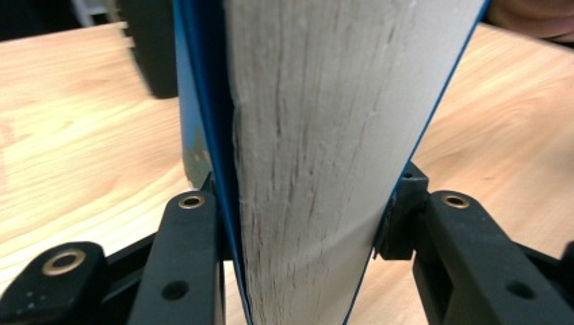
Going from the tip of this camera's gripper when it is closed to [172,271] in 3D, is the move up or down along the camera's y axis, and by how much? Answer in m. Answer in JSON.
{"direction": "down", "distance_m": 0.018}

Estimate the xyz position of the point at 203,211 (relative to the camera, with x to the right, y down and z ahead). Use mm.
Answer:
(-20, 12, 71)

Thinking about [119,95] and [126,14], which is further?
[119,95]

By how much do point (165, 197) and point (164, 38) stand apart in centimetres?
14.9

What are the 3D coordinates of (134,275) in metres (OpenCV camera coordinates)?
(-0.034, 0.025, 0.064)

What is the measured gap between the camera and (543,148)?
25.5cm

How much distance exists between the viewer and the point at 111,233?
0.602 feet

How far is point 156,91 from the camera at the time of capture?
28.9 cm

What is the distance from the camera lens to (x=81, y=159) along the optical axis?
0.23 metres

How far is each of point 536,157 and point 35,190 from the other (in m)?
0.39

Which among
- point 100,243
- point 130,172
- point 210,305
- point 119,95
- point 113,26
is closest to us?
point 210,305

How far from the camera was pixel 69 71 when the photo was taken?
335 mm

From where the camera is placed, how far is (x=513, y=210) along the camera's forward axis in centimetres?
20.5

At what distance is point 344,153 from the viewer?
5.8 centimetres

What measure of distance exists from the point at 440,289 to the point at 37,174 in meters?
0.27

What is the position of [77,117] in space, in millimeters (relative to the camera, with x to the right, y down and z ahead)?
(-194, -42, 271)

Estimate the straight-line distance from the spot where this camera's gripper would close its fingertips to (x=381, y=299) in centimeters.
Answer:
9.6

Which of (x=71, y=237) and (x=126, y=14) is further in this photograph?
(x=126, y=14)

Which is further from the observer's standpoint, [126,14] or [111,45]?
[111,45]

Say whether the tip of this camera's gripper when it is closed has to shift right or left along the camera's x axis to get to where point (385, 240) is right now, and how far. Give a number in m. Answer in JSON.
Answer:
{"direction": "right", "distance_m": 0.018}

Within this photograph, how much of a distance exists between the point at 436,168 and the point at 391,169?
0.19 m

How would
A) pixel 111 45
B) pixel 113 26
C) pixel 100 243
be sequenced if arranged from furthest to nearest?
pixel 113 26
pixel 111 45
pixel 100 243

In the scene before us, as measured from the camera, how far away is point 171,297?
0.05 m

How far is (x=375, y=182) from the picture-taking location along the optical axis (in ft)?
0.22

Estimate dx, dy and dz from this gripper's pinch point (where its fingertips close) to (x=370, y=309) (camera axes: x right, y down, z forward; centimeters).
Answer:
(3.4, 7.6, 4.3)

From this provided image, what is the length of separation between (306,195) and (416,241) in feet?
0.13

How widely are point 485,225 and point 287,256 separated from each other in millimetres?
45
